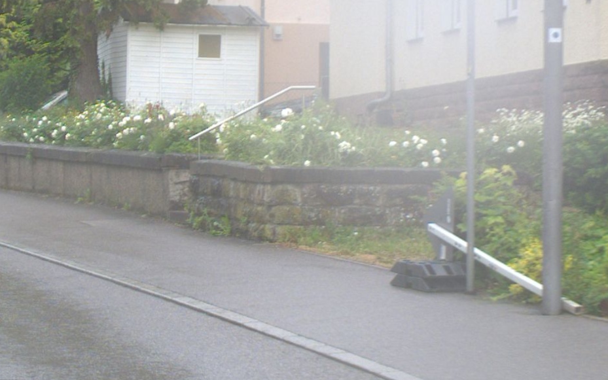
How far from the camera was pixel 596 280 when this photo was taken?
16335 millimetres

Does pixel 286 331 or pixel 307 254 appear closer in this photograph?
pixel 286 331

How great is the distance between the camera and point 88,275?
2162cm

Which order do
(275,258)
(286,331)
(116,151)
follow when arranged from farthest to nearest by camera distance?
(116,151)
(275,258)
(286,331)

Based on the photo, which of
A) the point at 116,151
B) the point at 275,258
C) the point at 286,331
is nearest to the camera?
the point at 286,331

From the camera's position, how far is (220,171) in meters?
26.6

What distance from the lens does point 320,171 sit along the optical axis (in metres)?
24.6

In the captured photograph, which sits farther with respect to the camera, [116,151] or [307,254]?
[116,151]

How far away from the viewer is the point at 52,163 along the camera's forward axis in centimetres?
3562

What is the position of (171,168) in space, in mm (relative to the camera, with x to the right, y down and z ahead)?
(-1725, -281, 29060)

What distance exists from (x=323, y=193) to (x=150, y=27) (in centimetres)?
1598

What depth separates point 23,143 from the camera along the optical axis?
38.9 metres

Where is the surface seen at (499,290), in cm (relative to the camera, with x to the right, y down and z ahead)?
(157, 80, 1818)

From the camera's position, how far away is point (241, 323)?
16352 mm

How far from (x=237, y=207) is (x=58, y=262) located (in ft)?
11.1

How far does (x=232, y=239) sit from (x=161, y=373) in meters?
12.4

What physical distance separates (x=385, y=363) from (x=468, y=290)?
444 centimetres

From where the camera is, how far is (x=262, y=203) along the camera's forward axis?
25.2 metres

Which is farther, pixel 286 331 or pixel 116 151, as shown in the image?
pixel 116 151

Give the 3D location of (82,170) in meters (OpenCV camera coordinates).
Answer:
(-3.39, -0.30, 34.10)

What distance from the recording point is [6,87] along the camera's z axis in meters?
51.1

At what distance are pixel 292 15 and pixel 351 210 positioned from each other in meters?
24.8

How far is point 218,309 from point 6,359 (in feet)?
12.5
